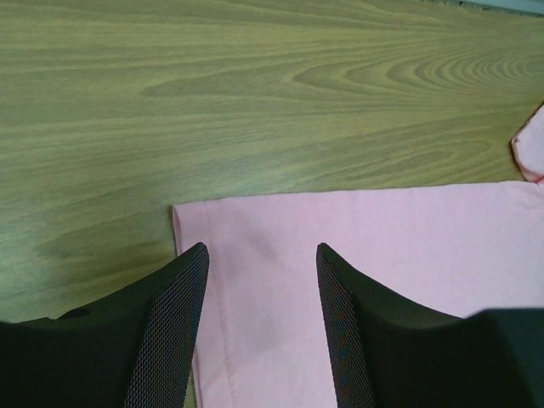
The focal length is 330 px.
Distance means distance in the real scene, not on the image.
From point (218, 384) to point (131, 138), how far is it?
145 millimetres

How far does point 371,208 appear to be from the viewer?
253mm

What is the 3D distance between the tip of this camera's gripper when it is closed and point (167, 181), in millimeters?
68

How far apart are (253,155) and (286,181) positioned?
28 millimetres

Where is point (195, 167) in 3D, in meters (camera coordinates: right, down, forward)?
(-0.044, -0.024, 0.187)

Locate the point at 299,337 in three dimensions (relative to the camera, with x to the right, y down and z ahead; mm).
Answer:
(16, 84, 217)

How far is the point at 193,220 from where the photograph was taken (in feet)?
0.604

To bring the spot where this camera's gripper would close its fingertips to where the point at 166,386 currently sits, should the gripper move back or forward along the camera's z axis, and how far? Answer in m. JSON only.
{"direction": "back", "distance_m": 0.056}

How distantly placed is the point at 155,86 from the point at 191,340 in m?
0.132

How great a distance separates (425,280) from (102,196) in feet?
0.828

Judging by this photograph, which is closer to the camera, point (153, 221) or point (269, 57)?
point (153, 221)

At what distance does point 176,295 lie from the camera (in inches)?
4.02

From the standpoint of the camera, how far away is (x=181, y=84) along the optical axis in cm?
18.5

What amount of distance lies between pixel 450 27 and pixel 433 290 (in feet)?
0.805

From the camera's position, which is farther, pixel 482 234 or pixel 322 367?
pixel 482 234

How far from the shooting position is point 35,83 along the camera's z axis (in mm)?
151

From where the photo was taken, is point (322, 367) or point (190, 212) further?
point (322, 367)

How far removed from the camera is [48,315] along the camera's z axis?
0.151 m

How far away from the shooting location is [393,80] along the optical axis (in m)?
0.269

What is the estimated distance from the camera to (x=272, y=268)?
20.9 cm

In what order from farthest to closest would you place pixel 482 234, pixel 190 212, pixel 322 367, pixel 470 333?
pixel 482 234, pixel 322 367, pixel 190 212, pixel 470 333

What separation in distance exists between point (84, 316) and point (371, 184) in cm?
22.1

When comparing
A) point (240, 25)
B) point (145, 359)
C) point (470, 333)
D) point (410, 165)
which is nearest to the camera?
point (470, 333)

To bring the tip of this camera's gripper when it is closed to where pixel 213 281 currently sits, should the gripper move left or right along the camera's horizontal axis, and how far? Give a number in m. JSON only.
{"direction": "left", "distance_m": 0.029}

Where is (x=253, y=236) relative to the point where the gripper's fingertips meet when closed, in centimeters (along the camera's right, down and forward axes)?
(-0.7, 0.1, 5.4)

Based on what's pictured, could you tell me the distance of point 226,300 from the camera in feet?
0.635

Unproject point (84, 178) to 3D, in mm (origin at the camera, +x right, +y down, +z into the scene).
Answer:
(-92, -14, 160)
